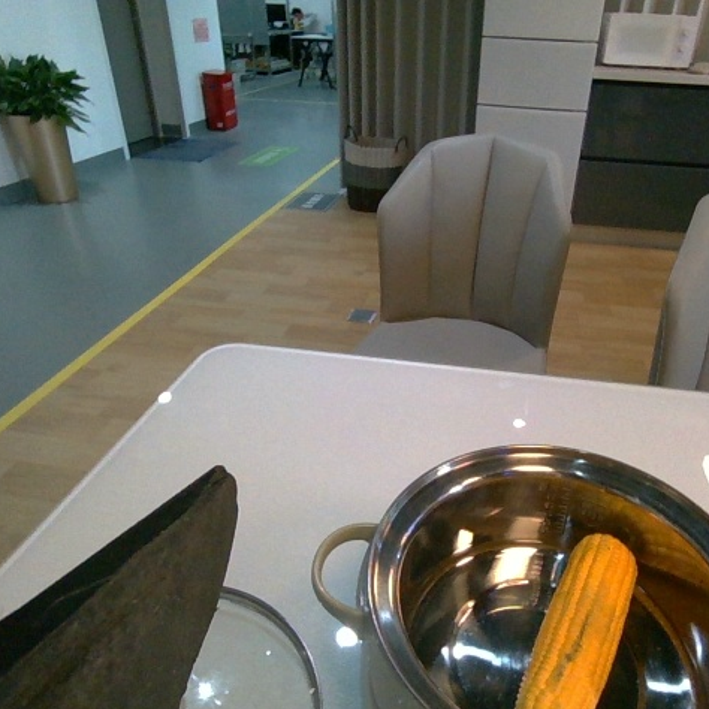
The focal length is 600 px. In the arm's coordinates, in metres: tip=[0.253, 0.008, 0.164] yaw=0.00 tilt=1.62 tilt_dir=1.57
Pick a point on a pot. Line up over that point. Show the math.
Pot: pixel (395, 524)
Going straight down, the gripper lands: below the image
Gap right in the image: about -0.020 m
Gap up in the image: about 0.218 m
Image right, in the arm's axes = (cos(yaw), sin(yaw)) = (cos(0.00), sin(0.00)) = (1.000, 0.000)
Image up, in the arm's axes = (-sin(yaw), cos(yaw)) = (0.000, 1.000)
Move = gap right * image right + gap up * image up = -0.020 * (1.000, 0.000) + 0.218 * (0.000, 1.000) = (-0.020, 0.218) m
Target = tip + move = (0.253, 0.008) + (-0.020, 0.218) = (0.233, 0.226) m
Distance to move = sqrt((-0.020)^2 + 0.218^2) = 0.219 m
Lined up before the move (within 0.02 m)? 0.219 >= 0.02, so no
